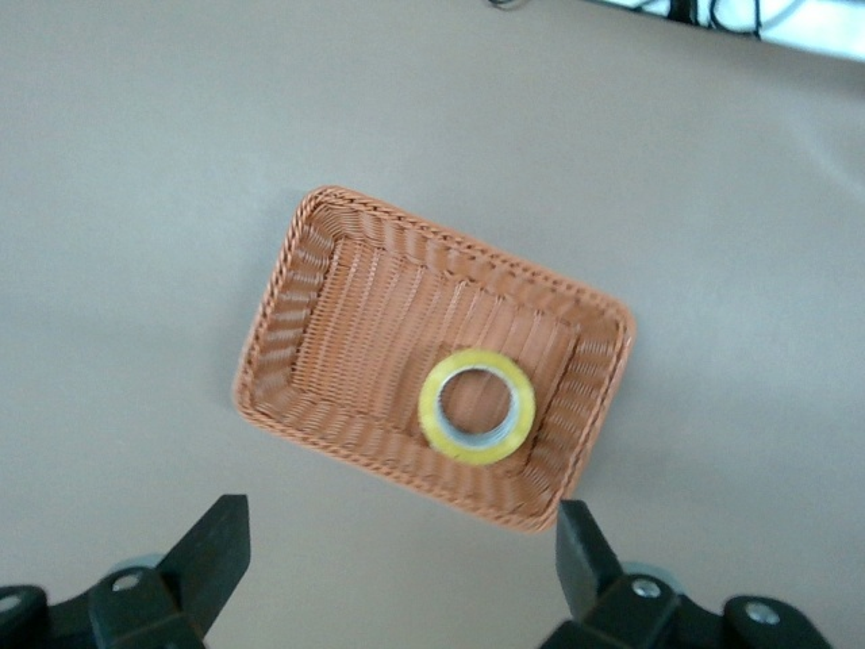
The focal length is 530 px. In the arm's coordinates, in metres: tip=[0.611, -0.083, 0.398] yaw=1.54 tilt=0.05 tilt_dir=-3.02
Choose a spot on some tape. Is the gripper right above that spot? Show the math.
Tape: at (476, 407)
Where the gripper would land: (430, 379)
Error right in the image ~ 0.049 m
Error up in the image ~ -0.036 m
Image right, in the arm's axes = (cos(yaw), sin(yaw)) = (cos(1.54), sin(1.54)) = (0.031, 1.000)
Image up, in the arm's axes = (-sin(yaw), cos(yaw)) = (-1.000, 0.031)
Move = error right * image right + error up * image up = 0.049 * (0.031, 1.000) + (-0.036) * (-1.000, 0.031) = (0.038, 0.048) m
New position = tip + move = (0.611, -0.083) + (0.038, 0.048) = (0.649, -0.035) m
Distance to move = sqrt(0.038**2 + 0.048**2) = 0.061 m
Lined up (within 0.02 m)? 0.061 >= 0.02, so no
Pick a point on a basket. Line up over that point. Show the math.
Basket: at (304, 358)
Where the gripper would land: (430, 379)
Error right in the image ~ -0.137 m
Error up in the image ~ 0.020 m
Image right, in the arm's axes = (cos(yaw), sin(yaw)) = (cos(1.54), sin(1.54)) = (0.031, 1.000)
Image up, in the arm's axes = (-sin(yaw), cos(yaw)) = (-1.000, 0.031)
Move = error right * image right + error up * image up = -0.137 * (0.031, 1.000) + 0.020 * (-1.000, 0.031) = (-0.024, -0.136) m
New position = tip + move = (0.611, -0.083) + (-0.024, -0.136) = (0.587, -0.219) m
Distance to move = sqrt((-0.024)**2 + (-0.136)**2) = 0.138 m
Lined up to begin with (within 0.02 m)? 0.138 >= 0.02, so no
